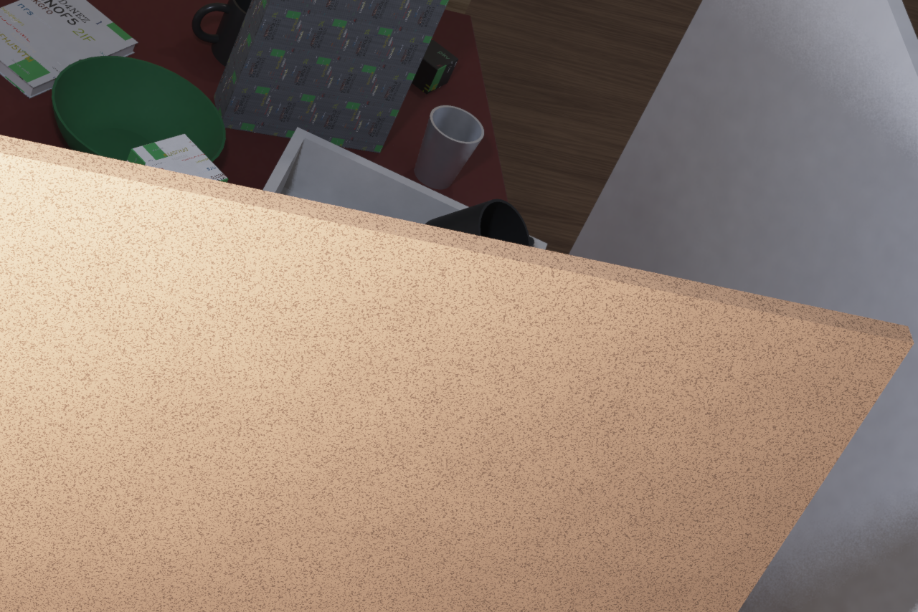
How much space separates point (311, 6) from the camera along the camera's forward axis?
9.272ft

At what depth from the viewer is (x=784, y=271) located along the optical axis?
116.09 inches

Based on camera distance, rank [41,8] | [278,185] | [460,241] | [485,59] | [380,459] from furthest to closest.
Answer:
[485,59] > [41,8] > [278,185] > [380,459] > [460,241]

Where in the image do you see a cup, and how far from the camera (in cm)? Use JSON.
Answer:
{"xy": [447, 145], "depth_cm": 293.3}

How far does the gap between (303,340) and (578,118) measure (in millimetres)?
2741

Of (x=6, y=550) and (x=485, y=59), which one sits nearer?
(x=6, y=550)

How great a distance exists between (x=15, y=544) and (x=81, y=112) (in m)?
0.81

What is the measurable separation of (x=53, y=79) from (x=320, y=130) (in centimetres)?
30.8

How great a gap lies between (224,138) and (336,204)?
15.1cm

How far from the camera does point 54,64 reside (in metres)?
2.87

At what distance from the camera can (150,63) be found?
2857 mm

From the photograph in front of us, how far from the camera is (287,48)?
2.86 meters

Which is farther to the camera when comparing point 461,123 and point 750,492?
point 461,123

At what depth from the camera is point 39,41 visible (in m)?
2.89

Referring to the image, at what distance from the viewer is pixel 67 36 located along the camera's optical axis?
9.558 ft

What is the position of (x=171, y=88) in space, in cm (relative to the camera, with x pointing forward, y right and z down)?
(286.2, -31.4, -23.8)

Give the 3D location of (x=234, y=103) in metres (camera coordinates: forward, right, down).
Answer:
(2.900, -0.248, -0.224)

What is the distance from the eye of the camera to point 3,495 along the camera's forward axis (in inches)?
82.03
